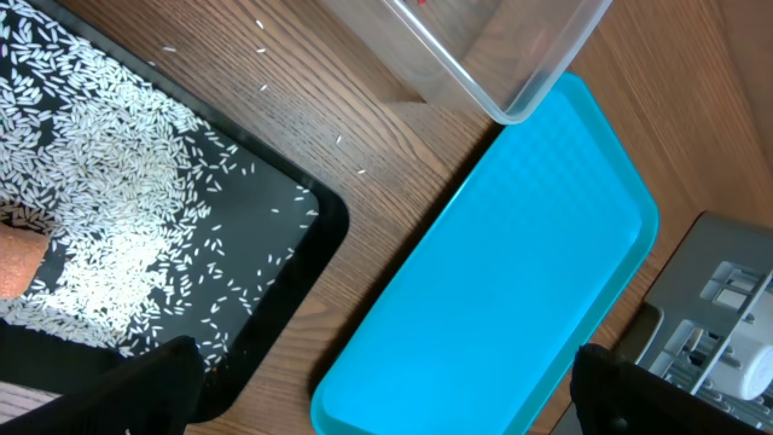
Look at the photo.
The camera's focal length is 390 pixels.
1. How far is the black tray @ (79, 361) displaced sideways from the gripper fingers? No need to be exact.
Approximately 20 centimeters left.
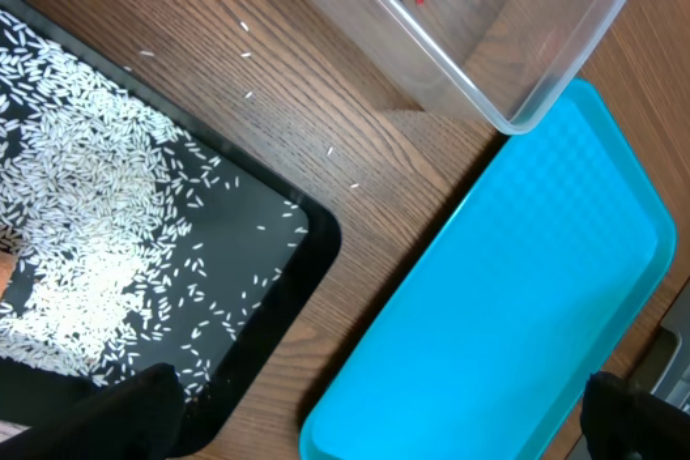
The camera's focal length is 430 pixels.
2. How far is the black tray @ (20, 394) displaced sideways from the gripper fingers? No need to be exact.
Approximately 20 centimeters left.
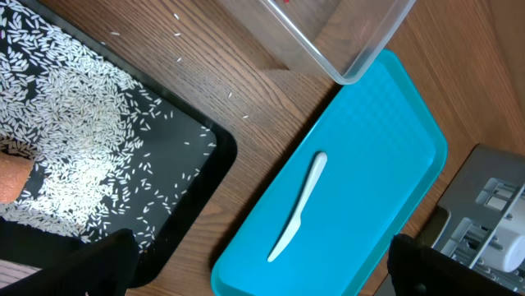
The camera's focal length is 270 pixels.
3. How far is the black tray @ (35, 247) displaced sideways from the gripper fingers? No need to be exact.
Approximately 20 centimeters left.
